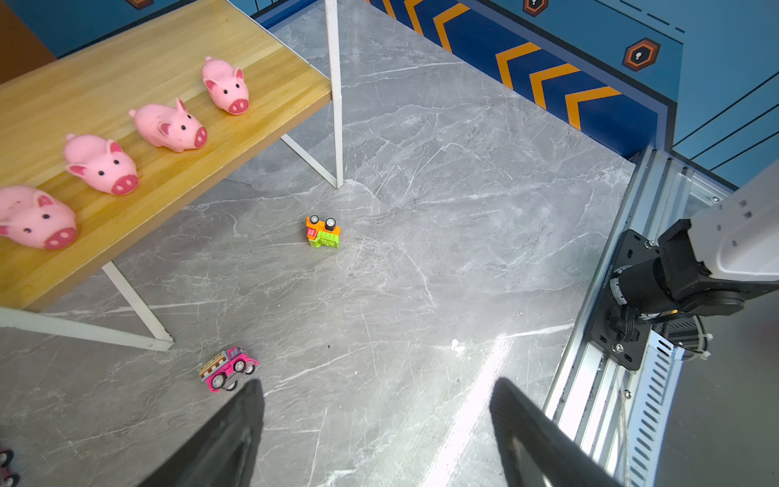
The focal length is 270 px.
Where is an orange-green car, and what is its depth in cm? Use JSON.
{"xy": [322, 232], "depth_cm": 36.0}
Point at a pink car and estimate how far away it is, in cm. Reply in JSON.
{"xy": [227, 368], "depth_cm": 29.0}
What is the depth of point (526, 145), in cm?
49.5
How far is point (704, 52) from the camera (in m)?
0.413
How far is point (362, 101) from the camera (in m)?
0.496
